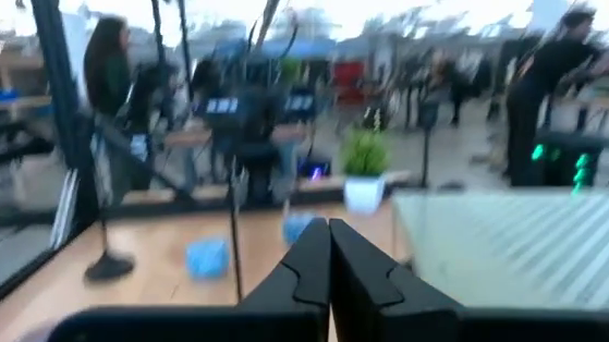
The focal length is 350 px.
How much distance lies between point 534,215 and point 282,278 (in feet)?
1.060

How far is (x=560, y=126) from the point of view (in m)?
3.332

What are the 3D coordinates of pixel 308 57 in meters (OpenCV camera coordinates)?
(0.059, -1.577, 4.914)

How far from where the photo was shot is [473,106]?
185.95 inches

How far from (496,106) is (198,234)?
16.168ft

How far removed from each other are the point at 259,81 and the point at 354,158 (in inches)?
9.17

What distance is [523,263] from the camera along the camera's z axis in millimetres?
236

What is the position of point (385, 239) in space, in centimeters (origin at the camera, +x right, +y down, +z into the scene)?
(13.5, 11.4, 59.6)

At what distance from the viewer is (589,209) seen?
1.054 ft

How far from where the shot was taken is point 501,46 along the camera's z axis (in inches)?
176.08

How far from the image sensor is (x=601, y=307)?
18.8cm

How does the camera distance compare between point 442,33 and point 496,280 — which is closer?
point 496,280

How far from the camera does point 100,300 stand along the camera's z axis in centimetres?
45.0

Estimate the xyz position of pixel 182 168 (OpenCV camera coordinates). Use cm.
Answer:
(-72.2, -1.6, 207.7)

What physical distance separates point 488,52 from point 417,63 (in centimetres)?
85.8

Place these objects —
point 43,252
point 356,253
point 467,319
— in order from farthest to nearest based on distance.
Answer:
point 43,252, point 356,253, point 467,319

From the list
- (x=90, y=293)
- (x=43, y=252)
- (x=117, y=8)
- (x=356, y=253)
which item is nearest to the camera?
(x=356, y=253)

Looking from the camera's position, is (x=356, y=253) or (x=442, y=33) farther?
(x=442, y=33)

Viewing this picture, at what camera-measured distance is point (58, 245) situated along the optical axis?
61.7 cm

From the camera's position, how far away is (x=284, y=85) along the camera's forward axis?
589mm

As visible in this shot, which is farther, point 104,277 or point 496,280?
point 104,277

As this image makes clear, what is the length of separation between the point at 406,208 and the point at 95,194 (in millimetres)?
654

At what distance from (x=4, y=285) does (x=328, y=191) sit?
1.920 feet
